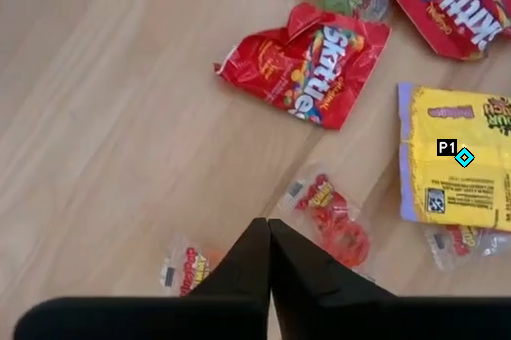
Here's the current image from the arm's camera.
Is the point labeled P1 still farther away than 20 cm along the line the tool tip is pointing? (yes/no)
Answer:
no
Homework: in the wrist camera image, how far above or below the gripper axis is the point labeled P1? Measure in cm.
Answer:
0.7 cm up
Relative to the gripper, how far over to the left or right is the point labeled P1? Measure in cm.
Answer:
11.6 cm right
